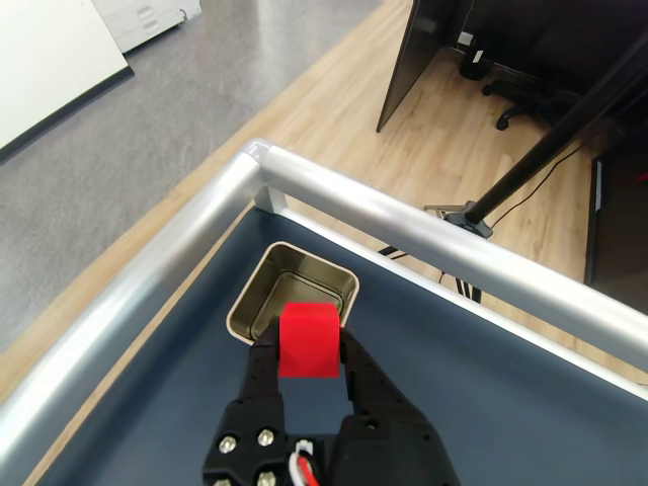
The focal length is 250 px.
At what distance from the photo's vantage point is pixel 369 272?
0.256m

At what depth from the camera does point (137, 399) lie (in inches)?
8.74

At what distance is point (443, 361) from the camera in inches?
9.38

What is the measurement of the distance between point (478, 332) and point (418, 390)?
82 millimetres

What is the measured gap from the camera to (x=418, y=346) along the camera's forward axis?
0.789 ft

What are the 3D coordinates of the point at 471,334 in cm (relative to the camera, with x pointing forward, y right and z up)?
(24.4, 15.1, -9.0)

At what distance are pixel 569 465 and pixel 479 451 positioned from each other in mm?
89

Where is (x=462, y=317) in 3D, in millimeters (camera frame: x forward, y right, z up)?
(248, 144, -74)

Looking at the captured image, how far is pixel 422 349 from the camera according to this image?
0.788 ft

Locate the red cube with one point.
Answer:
(309, 338)

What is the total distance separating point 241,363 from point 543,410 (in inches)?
11.32

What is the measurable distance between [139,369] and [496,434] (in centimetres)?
33.3

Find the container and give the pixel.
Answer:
[266, 289]

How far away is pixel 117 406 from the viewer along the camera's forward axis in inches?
8.68

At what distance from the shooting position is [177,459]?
213mm

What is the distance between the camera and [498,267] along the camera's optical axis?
19.6 cm
